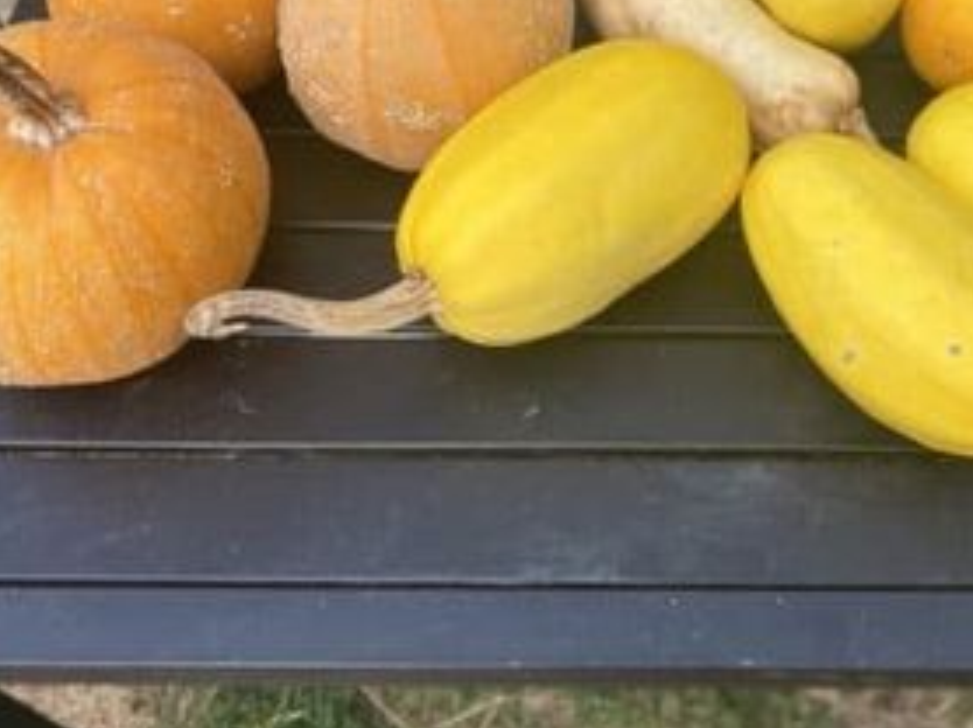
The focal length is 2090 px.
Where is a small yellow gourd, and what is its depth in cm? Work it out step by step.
Pixel: (547, 201)
Endpoints: (197, 334), (743, 103)
Apparent size = sqrt((743 - 197)**2 + (334 - 103)**2) = 593 px
Real size ~ 29.5 cm
Distance from the camera = focal length * real size / apparent size = 2090 * 29.5 / 593 = 104.0 cm
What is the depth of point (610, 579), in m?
1.028
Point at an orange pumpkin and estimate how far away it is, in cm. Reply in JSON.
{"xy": [68, 197], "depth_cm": 100.7}
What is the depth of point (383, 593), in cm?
102.1
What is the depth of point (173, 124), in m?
1.044
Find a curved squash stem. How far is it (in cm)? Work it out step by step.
Pixel: (316, 309)
Endpoints: (187, 320), (435, 302)
Apparent size = sqrt((435 - 187)**2 + (320 - 302)**2) = 249 px
Real size ~ 12.1 cm
Distance from the camera = focal length * real size / apparent size = 2090 * 12.1 / 249 = 101.6 cm
